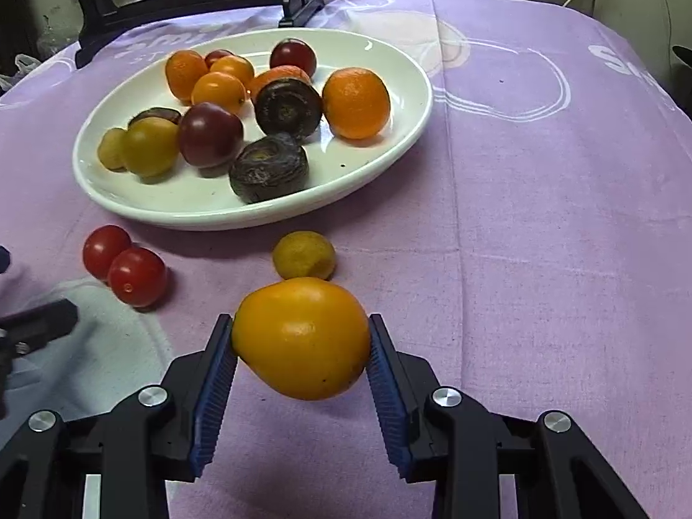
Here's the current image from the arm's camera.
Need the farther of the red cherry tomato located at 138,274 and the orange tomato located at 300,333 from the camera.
The red cherry tomato is more distant.
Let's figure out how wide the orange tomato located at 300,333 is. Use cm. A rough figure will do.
Looks like 4 cm.
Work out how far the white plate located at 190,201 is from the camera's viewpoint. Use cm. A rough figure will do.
22 cm or so.
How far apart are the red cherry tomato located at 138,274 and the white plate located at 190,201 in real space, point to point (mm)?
I get 65 mm.
